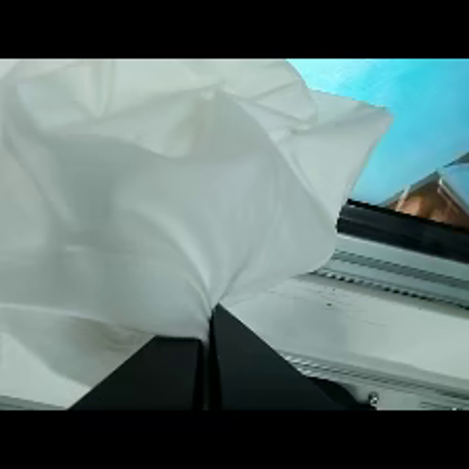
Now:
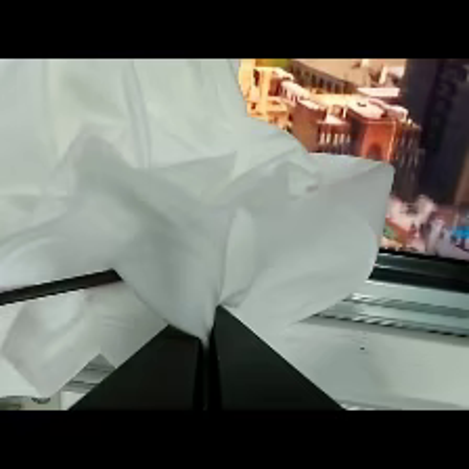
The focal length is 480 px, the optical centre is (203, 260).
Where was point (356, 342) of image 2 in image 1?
[324, 298]
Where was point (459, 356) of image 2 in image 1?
[423, 320]
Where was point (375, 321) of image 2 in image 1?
[347, 278]
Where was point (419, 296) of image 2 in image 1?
[397, 256]
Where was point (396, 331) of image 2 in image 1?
[366, 290]
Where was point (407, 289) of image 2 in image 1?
[386, 248]
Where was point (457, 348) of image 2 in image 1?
[423, 312]
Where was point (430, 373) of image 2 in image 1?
[391, 334]
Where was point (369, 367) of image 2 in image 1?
[332, 324]
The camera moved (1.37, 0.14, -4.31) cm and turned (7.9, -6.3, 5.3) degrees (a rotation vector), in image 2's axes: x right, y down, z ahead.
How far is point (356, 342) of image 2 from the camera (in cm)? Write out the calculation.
Match in image 1: (324, 298)
Lens distortion: small
Without the rotation = (324, 298) rotated by (-7.9, 6.3, -5.3) degrees = (391, 354)
Shift in x = 391 - 356 = 35 px
Pixels from centre = 391 - 203 = 188 px
Depth = (focal length * move right - pixels from centre * move ahead) / shift = (480 * 1.37 - 188 * (-4.31)) / 35 = (657.6 - (-810.28)) / 35 = 1467.88 / 35 = 41.9 cm
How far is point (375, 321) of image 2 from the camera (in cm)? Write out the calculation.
Match in image 1: (347, 278)
Lens distortion: small
Without the rotation = (347, 278) rotated by (-7.9, 6.3, -5.3) degrees = (413, 330)
Shift in x = 413 - 375 = 38 px
Pixels from centre = 413 - 203 = 210 px
Depth = (focal length * move right - pixels from centre * move ahead) / shift = (480 * 1.37 - 210 * (-4.31)) / 38 = (657.6 - (-905.1)) / 38 = 1562.7 / 38 = 41.1 cm
